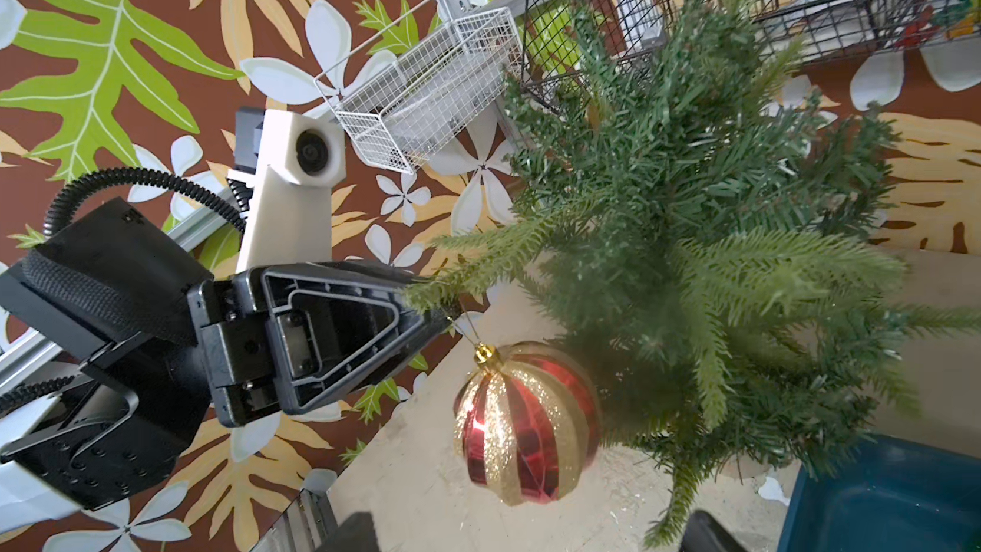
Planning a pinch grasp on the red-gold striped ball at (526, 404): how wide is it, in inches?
The width across the red-gold striped ball at (526, 404) works out to 2.6 in.
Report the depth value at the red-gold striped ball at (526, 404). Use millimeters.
The red-gold striped ball at (526, 404) is at a depth of 171 mm.
